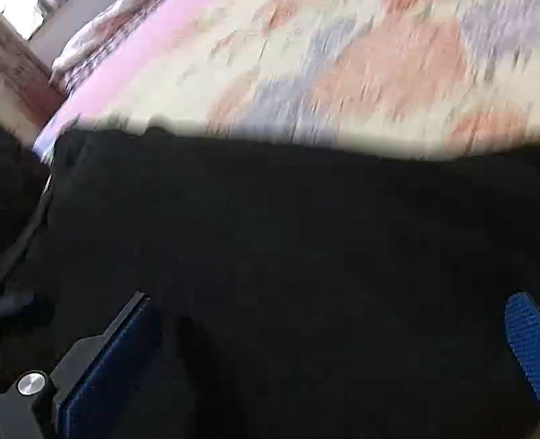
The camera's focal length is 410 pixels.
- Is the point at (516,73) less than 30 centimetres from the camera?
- yep
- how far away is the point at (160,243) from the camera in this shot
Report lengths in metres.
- About 0.17 metres from the camera.
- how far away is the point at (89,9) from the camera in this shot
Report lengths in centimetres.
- Estimated at 348 centimetres.
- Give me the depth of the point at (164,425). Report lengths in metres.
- 0.12 metres or so.
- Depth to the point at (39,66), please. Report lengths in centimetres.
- Roughly 337 centimetres from the viewpoint.
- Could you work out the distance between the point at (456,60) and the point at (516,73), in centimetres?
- ~4 centimetres
